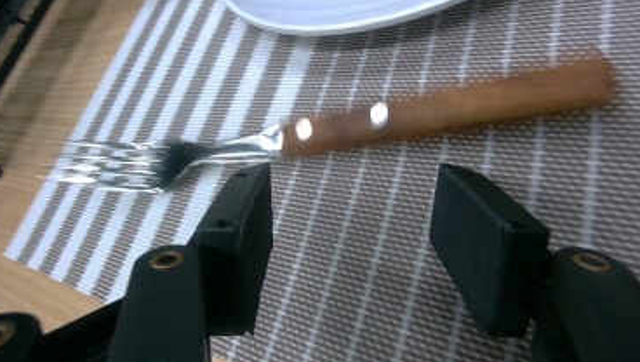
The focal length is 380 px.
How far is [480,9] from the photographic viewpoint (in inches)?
5.27

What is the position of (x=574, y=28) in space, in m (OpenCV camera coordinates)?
(0.079, -0.047, 0.116)

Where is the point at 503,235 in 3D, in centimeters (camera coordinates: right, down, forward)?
(3.2, 1.0, 6.6)

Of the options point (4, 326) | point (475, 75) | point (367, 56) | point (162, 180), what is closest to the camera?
point (4, 326)

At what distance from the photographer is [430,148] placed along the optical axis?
0.121 metres

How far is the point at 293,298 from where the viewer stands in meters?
0.121

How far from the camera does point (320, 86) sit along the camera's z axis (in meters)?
0.152

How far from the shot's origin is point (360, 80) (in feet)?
0.474

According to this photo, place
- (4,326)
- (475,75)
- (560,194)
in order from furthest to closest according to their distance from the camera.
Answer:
(475,75)
(560,194)
(4,326)

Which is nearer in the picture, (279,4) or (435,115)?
(435,115)

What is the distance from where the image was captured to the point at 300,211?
0.133m

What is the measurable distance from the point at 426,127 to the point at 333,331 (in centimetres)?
6.7

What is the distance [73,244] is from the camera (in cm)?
18.0

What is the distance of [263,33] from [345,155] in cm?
8.7

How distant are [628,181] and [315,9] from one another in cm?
11.7

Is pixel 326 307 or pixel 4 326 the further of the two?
pixel 326 307

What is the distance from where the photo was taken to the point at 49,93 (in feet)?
0.847

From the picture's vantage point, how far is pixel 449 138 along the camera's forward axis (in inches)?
4.72

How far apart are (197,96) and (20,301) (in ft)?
0.430

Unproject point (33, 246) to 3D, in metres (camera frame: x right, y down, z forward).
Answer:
(-0.149, 0.034, 0.194)

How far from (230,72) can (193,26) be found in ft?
0.179

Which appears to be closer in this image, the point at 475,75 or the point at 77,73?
the point at 475,75

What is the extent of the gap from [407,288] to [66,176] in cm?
19.5
